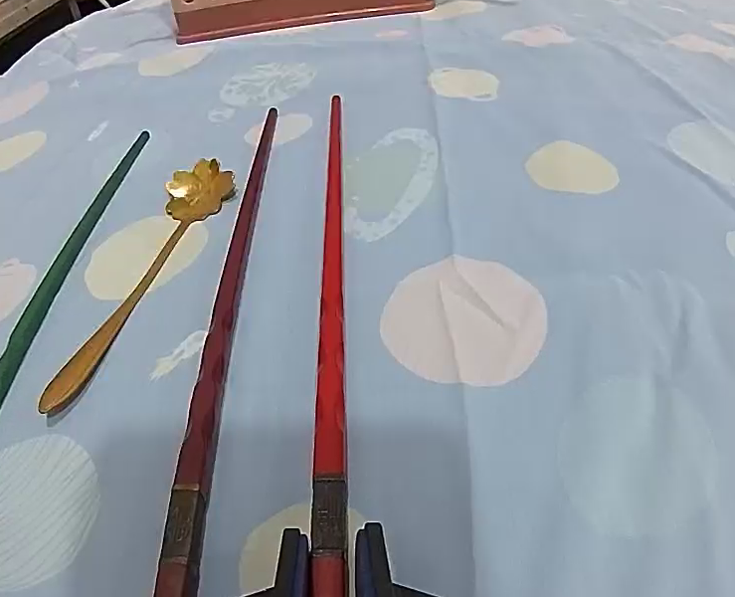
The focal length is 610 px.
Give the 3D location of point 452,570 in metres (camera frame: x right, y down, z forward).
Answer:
(0.018, 0.054, 0.115)

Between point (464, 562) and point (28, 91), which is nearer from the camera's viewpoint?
point (464, 562)

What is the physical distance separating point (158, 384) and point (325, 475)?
0.059m

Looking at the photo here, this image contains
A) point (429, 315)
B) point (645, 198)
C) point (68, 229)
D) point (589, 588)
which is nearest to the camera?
point (589, 588)

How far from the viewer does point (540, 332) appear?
0.160m

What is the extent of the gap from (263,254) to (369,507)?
0.099 metres

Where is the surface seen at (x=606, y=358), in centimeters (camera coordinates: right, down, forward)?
(6.2, 1.4, 15.1)

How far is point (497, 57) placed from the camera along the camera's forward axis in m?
0.302

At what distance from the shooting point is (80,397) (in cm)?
16.2

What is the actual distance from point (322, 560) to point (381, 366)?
0.056 m

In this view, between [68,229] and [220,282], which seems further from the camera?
[68,229]

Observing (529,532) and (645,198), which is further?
(645,198)

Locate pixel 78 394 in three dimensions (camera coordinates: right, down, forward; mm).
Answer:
(-83, 26, 162)

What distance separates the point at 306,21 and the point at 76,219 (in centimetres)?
23.7

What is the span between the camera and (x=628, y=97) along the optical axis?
25.8 cm

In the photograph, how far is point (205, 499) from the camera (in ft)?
0.432

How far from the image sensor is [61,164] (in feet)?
0.926

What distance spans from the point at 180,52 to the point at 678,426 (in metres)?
0.362

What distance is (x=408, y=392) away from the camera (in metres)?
0.150

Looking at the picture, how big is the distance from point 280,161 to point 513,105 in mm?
103

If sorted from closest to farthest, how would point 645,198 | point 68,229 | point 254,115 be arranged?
1. point 645,198
2. point 68,229
3. point 254,115

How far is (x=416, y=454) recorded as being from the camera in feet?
0.449

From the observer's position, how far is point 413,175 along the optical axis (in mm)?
222
